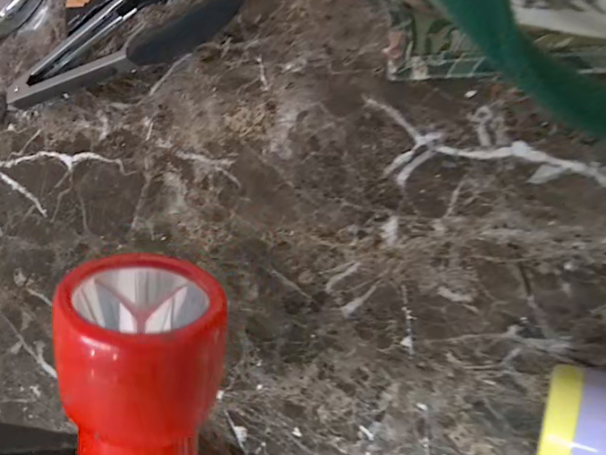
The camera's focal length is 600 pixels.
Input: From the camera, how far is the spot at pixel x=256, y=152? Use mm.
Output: Approx. 403 millimeters.
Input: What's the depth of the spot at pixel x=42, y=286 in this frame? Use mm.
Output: Approx. 454 millimeters.
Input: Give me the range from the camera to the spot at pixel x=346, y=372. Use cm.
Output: Approx. 35 centimeters.
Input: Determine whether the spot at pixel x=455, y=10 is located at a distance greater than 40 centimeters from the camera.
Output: No.
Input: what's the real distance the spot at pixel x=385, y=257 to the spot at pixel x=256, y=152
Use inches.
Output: Approx. 4 inches.
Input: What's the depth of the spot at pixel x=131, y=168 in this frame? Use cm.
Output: Approx. 44 centimeters.
